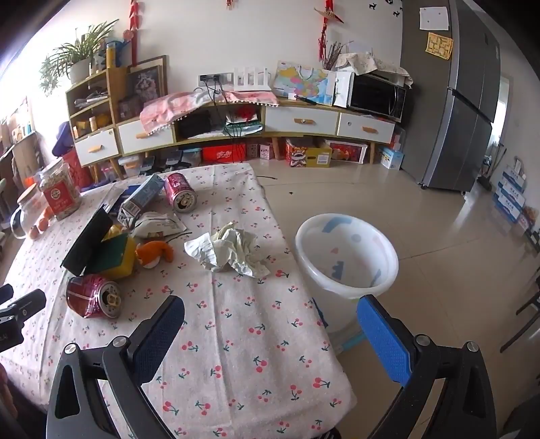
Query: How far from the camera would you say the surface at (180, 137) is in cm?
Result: 108.0 cm
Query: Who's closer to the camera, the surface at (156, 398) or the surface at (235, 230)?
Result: the surface at (156, 398)
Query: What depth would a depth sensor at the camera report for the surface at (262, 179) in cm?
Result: 110.8 cm
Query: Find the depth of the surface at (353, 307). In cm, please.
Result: 32.3 cm
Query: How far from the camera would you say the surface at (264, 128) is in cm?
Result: 111.1 cm
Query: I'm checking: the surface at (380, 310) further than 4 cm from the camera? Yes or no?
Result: yes
